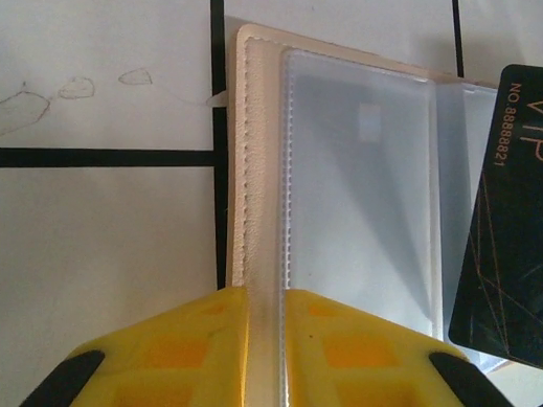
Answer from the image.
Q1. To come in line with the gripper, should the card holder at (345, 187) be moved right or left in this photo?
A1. left

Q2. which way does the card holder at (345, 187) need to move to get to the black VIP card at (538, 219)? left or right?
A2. right

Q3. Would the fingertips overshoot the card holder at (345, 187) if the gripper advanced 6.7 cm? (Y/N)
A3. Y

